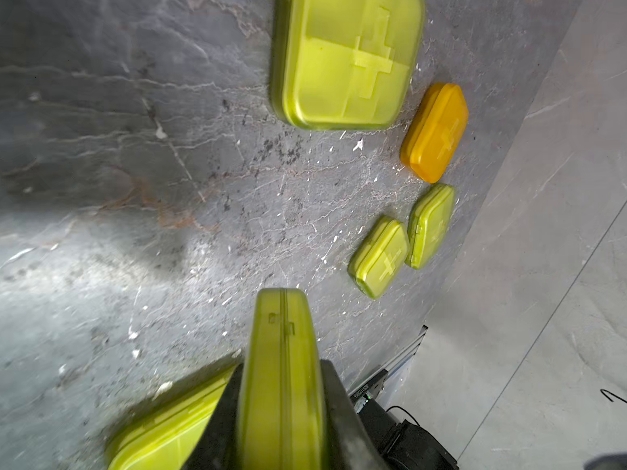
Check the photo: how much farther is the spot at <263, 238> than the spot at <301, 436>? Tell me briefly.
Around 103 millimetres, I think.
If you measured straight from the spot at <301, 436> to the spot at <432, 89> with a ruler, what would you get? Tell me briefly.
approx 256 millimetres
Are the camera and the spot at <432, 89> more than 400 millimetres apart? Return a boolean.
false
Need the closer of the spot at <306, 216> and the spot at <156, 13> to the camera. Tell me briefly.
Looks like the spot at <156, 13>.
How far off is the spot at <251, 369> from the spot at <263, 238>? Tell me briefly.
Approximately 99 millimetres.
